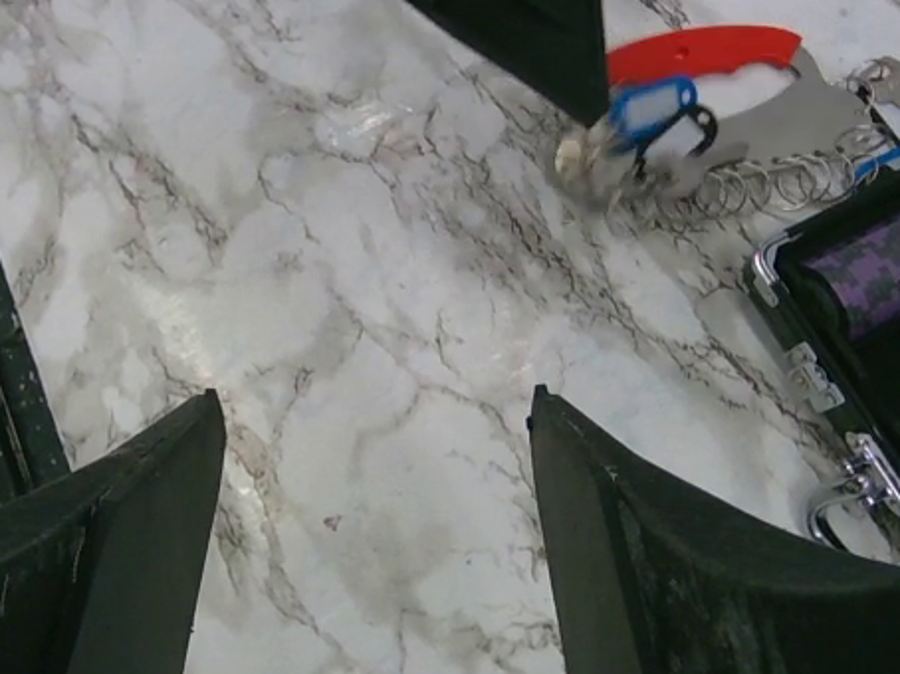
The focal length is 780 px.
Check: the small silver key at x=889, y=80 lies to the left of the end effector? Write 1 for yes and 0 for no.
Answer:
0
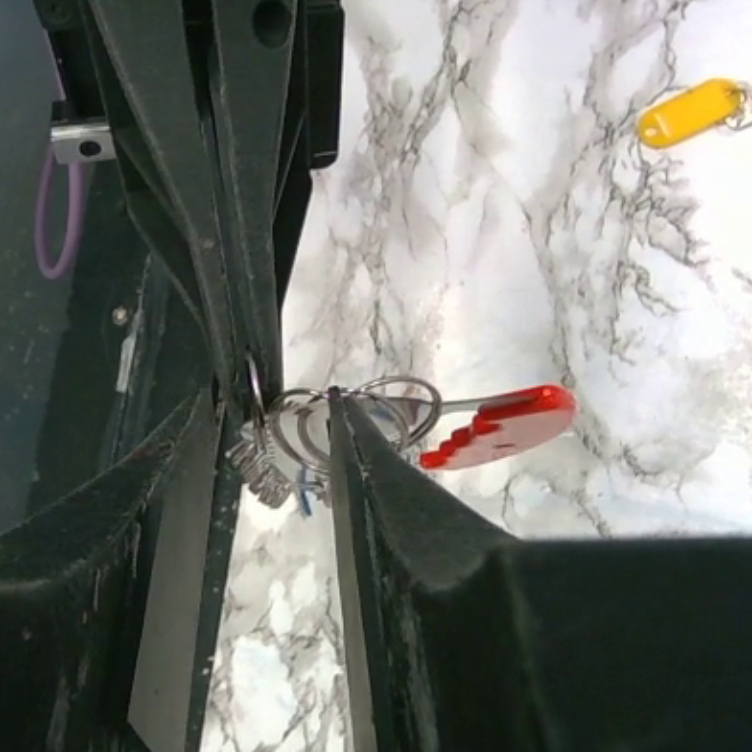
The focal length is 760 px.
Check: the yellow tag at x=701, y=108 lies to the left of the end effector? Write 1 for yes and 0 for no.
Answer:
0
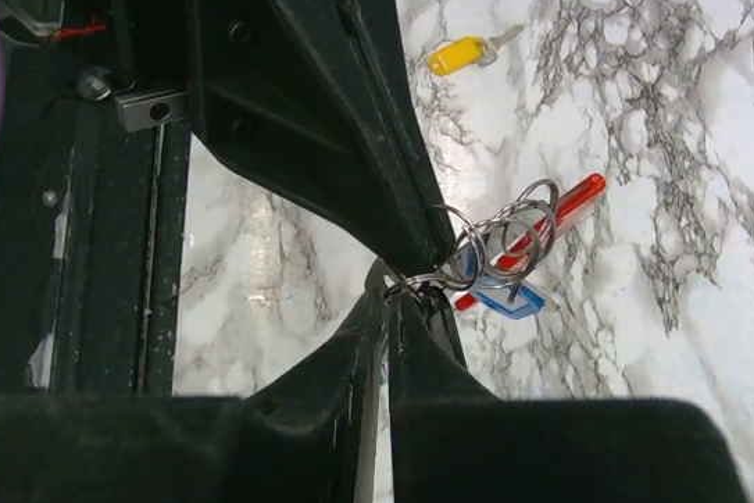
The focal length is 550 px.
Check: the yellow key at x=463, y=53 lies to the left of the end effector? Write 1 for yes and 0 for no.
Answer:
0
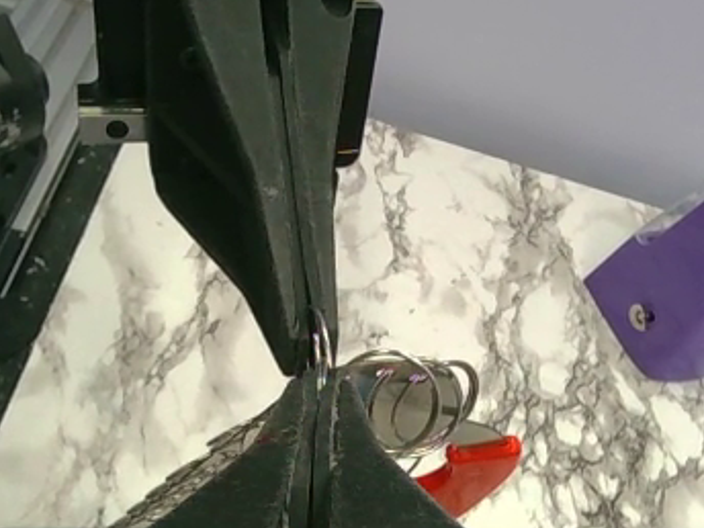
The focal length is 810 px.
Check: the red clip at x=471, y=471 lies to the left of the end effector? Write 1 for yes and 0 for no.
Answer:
0
